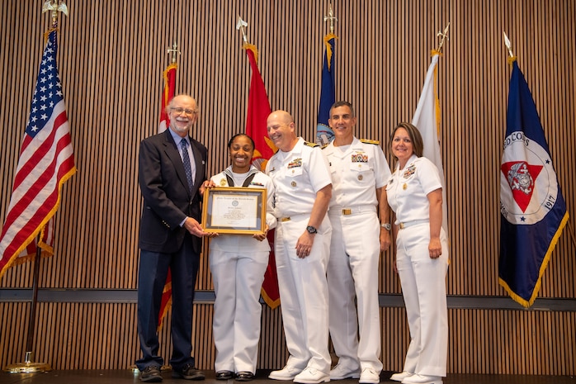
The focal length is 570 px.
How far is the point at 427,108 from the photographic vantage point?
15.3ft

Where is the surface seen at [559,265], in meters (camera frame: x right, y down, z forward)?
(2.32, 0.63, 4.88)

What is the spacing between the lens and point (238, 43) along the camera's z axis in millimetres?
5180

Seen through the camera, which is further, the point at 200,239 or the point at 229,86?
the point at 229,86

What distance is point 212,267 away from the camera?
395cm

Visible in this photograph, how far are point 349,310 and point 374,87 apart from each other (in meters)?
2.10

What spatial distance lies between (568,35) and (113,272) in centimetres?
457

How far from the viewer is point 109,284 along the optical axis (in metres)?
4.80

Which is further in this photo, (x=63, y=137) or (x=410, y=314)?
(x=63, y=137)

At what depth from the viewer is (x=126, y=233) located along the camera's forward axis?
488 cm

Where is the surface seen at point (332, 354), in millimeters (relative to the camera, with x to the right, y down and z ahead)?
(364, 1340, 4703)

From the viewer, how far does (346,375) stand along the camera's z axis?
12.8 ft

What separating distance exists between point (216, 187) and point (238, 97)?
144 cm

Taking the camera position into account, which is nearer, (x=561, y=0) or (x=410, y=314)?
(x=410, y=314)

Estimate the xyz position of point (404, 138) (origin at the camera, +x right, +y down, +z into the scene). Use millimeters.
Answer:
(801, -368, 3914)

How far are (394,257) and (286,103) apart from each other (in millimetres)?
1644

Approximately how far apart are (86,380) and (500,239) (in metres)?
3.39

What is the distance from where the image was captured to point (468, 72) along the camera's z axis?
16.9 feet

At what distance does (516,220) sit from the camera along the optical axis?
4.62 meters

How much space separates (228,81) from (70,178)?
1.61 metres

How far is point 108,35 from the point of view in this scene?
514 centimetres
